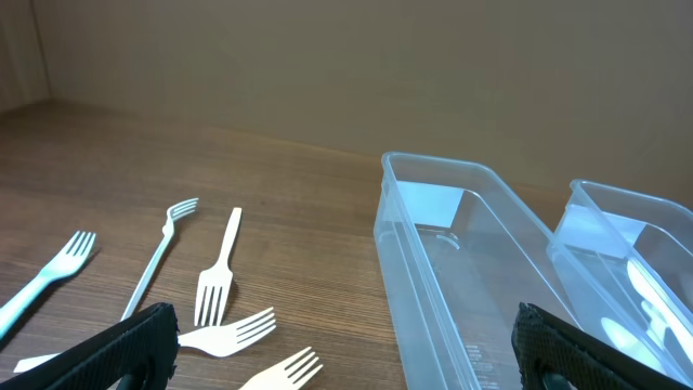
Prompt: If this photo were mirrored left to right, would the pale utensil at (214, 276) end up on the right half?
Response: Yes

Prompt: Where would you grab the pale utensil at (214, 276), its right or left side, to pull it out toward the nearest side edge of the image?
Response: Left

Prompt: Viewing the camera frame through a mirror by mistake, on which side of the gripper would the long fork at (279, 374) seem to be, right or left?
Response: Right

